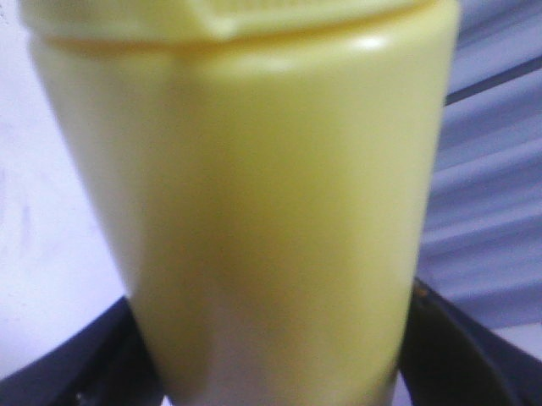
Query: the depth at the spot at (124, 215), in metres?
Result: ~0.066 metres
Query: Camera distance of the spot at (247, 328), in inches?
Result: ~2.7 inches
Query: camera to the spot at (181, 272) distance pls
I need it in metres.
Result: ~0.065 metres
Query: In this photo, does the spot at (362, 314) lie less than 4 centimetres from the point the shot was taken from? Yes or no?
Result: no
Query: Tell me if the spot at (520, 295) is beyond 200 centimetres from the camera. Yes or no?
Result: no
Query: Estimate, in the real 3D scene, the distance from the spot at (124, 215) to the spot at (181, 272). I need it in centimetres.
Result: ~1.3 centimetres
